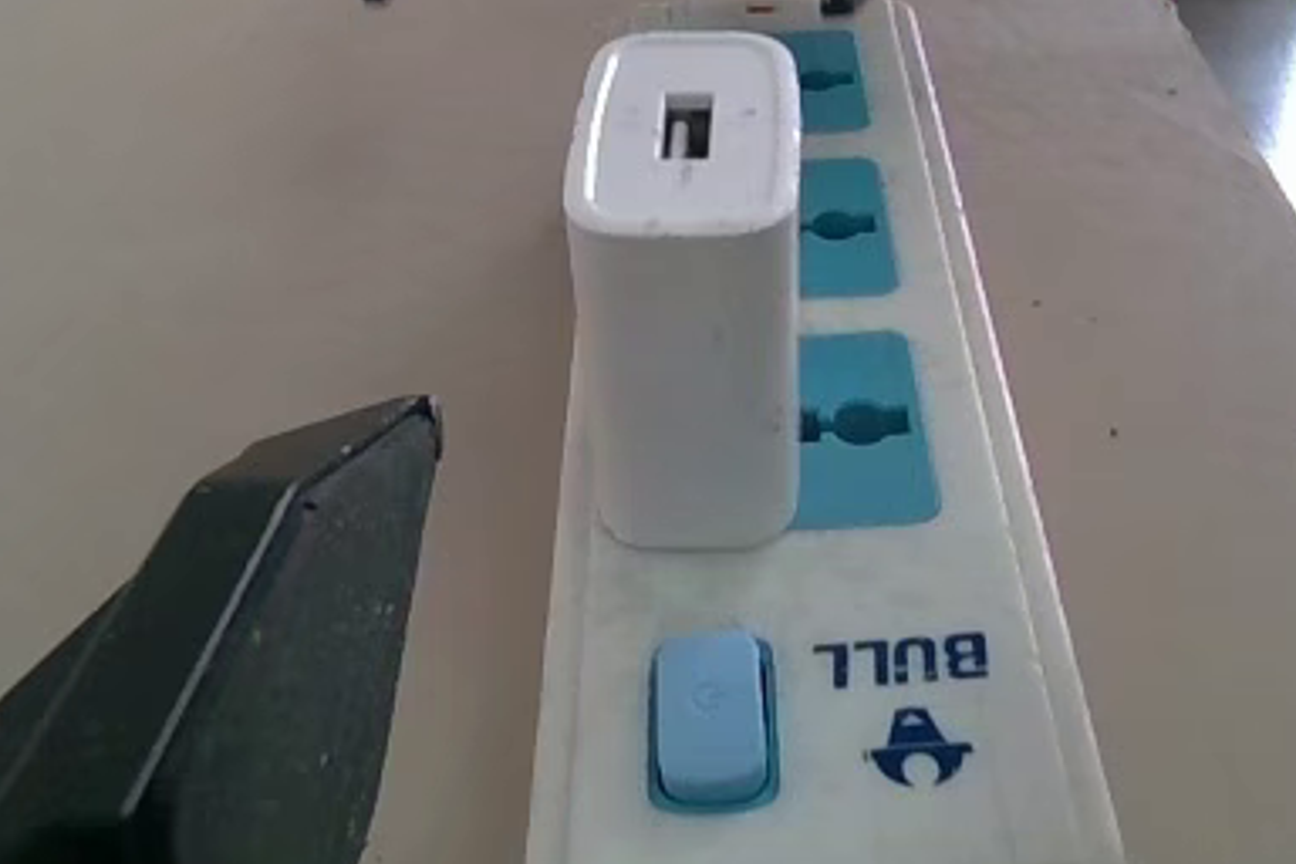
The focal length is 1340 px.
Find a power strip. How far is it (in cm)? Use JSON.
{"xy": [923, 848], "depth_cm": 12.7}
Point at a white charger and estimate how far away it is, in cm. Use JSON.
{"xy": [683, 173], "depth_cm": 13.3}
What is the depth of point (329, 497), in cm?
7.9
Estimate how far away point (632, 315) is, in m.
0.133
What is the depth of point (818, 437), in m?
0.171
